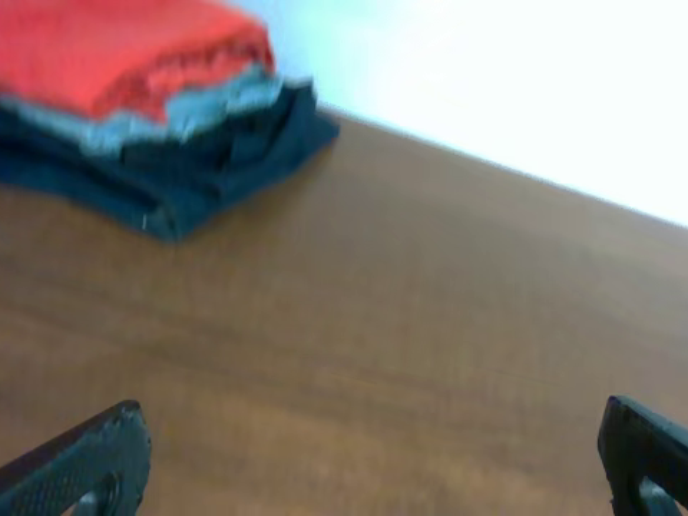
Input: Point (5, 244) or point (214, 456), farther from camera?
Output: point (5, 244)
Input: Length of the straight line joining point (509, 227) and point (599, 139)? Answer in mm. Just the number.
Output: 197
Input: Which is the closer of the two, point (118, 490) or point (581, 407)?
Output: point (118, 490)
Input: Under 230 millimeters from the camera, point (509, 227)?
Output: No
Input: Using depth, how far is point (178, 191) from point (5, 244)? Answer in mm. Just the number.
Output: 105
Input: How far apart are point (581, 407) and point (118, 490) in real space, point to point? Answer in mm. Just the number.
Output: 296
